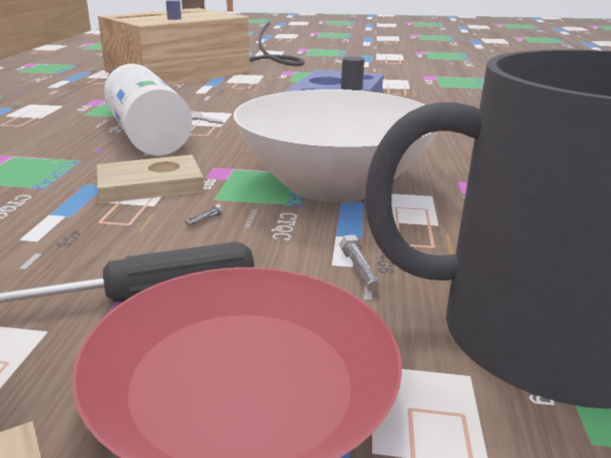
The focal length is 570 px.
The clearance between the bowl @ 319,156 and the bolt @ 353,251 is 4.0 cm.
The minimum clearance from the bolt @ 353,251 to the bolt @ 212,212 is 7.4 cm.
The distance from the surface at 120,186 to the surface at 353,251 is 14.8 cm.
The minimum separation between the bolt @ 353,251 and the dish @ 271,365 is 2.8 cm.
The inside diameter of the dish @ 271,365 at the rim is 10.4 cm.
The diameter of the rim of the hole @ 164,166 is 2.0 cm.
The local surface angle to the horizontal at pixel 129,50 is 90°.
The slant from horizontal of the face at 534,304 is 90°.
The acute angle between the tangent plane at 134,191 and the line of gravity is 0°.
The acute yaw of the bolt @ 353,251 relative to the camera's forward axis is 12°.
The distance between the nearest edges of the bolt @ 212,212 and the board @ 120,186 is 3.2 cm.
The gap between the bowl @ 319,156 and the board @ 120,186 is 3.4 cm.
